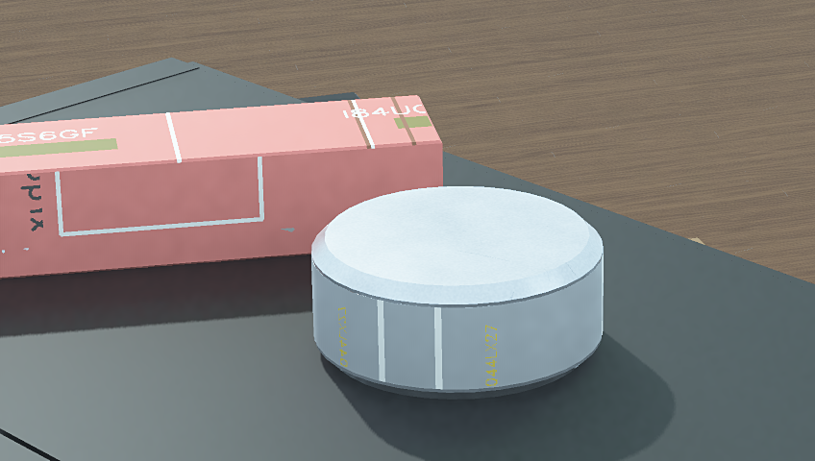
Relative to the camera, the can near [457, 292] sits at a depth of eighty centimetres.
Between pixel [457, 90] and pixel [219, 237], the greater distance from the camera belongs to pixel [457, 90].
Pixel [195, 230] lies at roughly ninety-one centimetres from the camera.
